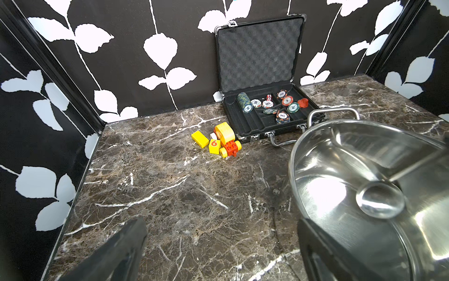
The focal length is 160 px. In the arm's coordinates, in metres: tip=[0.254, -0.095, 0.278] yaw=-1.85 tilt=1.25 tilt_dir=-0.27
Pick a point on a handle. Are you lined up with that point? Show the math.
Handle: pixel (321, 110)
Where the gripper would land, going straight down: (228, 276)
Gap right in the picture ~ 0.192 m
Gap up in the picture ~ 0.214 m
Picture right, in the arm's axes = (cos(yaw), sin(yaw)) = (cos(-1.85), sin(-1.85)) = (-0.276, -0.961)
Picture up, in the arm's axes = (-sin(yaw), cos(yaw)) = (0.961, -0.276)
Move = gap right * picture right + gap up * picture up = 0.192 * (-0.276, -0.961) + 0.214 * (0.961, -0.276) = (0.153, -0.244) m
New position = tip + move = (0.254, -0.095) + (0.153, -0.244) = (0.407, -0.339) m
Distance to move = sqrt(0.153**2 + (-0.244)**2) = 0.288 m
Lined up (within 0.02 m)? 0.288 >= 0.02, so no
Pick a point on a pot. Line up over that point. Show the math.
Pot: pixel (400, 246)
Where the gripper would land, going straight down: (228, 276)
Gap right in the picture ~ 0.318 m
Gap up in the picture ~ 0.036 m
Picture right, in the arm's axes = (cos(yaw), sin(yaw)) = (cos(-1.85), sin(-1.85)) = (-0.276, -0.961)
Picture up, in the arm's axes = (-sin(yaw), cos(yaw)) = (0.961, -0.276)
Move = gap right * picture right + gap up * picture up = 0.318 * (-0.276, -0.961) + 0.036 * (0.961, -0.276) = (-0.053, -0.316) m
New position = tip + move = (0.254, -0.095) + (-0.053, -0.316) = (0.201, -0.411) m
Distance to move = sqrt((-0.053)**2 + (-0.316)**2) = 0.320 m
Lined up before moving (within 0.02 m)? 0.320 >= 0.02, so no
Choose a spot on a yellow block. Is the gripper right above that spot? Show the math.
Yellow block: pixel (198, 137)
Where the gripper would land, going straight down: (228, 276)
Gap right in the picture ~ -0.079 m
Gap up in the picture ~ 0.315 m
Picture right, in the arm's axes = (cos(yaw), sin(yaw)) = (cos(-1.85), sin(-1.85)) = (-0.276, -0.961)
Picture up, in the arm's axes = (-sin(yaw), cos(yaw)) = (0.961, -0.276)
Move = gap right * picture right + gap up * picture up = -0.079 * (-0.276, -0.961) + 0.315 * (0.961, -0.276) = (0.325, -0.011) m
New position = tip + move = (0.254, -0.095) + (0.325, -0.011) = (0.579, -0.106) m
Distance to move = sqrt(0.325**2 + (-0.011)**2) = 0.325 m
Lined up (within 0.02 m)? 0.325 >= 0.02, so no
